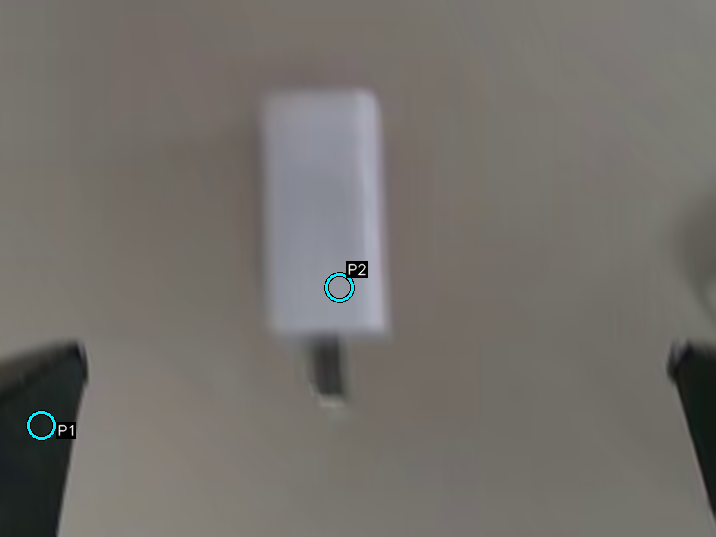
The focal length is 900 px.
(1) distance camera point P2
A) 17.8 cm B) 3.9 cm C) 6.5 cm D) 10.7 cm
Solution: A) 17.8 cm
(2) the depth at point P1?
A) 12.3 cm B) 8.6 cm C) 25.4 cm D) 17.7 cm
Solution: B) 8.6 cm
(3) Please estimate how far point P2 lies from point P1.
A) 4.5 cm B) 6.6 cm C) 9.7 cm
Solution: C) 9.7 cm
